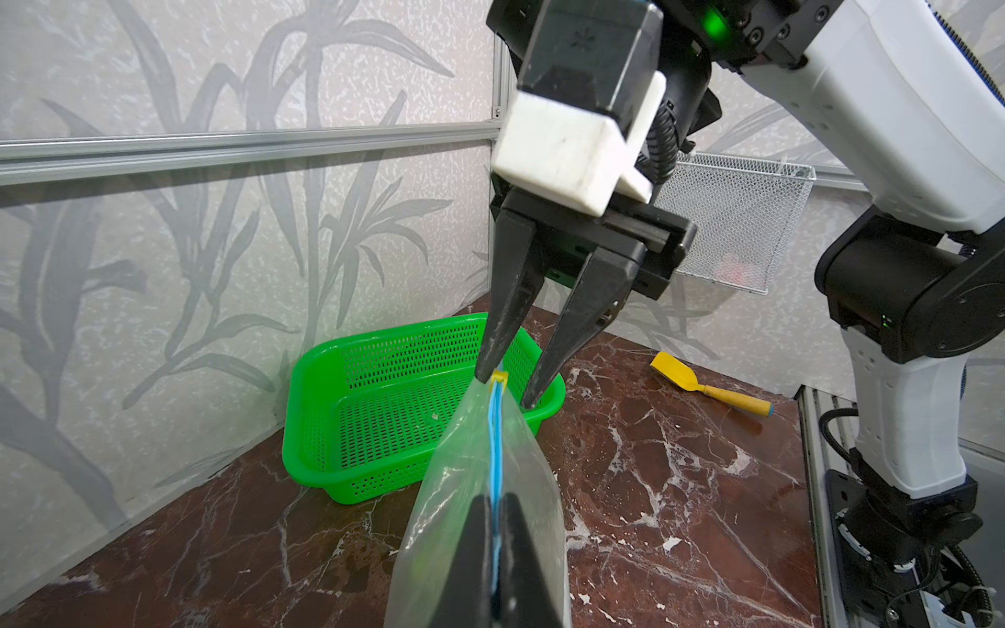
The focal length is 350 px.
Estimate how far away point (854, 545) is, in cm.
43.1
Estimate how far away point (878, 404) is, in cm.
33.1
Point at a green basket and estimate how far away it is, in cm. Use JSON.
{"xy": [305, 390], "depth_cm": 51.1}
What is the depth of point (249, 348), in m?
0.523
